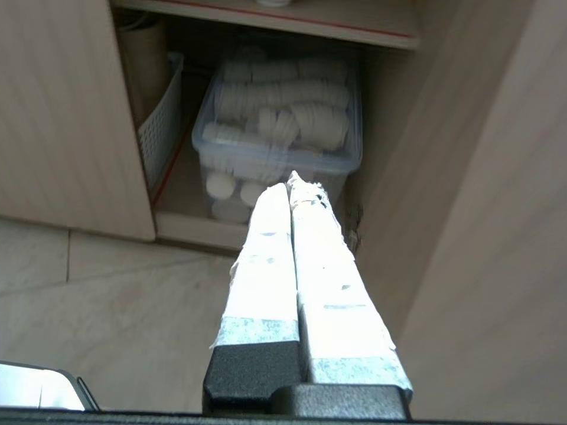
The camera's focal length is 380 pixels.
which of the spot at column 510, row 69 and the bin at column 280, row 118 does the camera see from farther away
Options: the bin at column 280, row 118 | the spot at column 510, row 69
the bin at column 280, row 118
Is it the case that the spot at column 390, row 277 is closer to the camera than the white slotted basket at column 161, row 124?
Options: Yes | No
Yes
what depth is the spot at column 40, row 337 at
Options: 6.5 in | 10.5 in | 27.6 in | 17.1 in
27.6 in
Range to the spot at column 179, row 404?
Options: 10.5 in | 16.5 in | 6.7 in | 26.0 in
26.0 in
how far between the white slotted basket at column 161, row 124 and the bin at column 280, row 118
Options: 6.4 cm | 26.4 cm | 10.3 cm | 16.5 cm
26.4 cm
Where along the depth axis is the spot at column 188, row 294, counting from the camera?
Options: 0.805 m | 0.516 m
0.805 m
